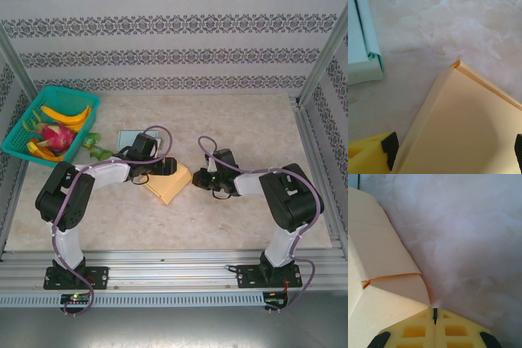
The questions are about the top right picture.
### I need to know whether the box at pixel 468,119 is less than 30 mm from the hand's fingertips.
yes

